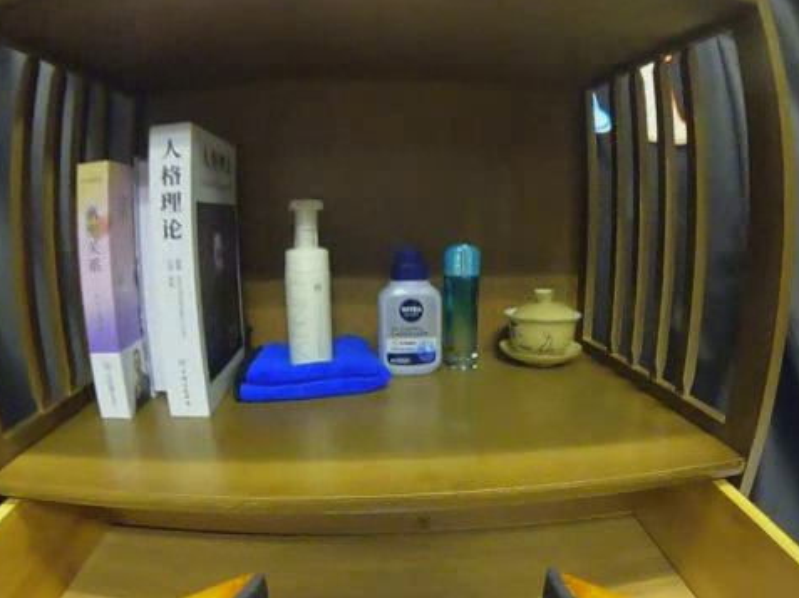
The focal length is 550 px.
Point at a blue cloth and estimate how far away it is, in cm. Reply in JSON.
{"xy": [355, 372], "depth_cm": 48.9}
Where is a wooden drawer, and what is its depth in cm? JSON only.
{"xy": [57, 573], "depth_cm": 32.3}
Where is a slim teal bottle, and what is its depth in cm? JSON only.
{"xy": [459, 258], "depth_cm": 52.7}
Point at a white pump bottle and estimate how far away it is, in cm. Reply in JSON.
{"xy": [304, 258], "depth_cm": 50.8}
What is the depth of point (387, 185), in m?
0.594
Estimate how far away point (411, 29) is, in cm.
39.8
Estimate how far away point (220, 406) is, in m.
0.453
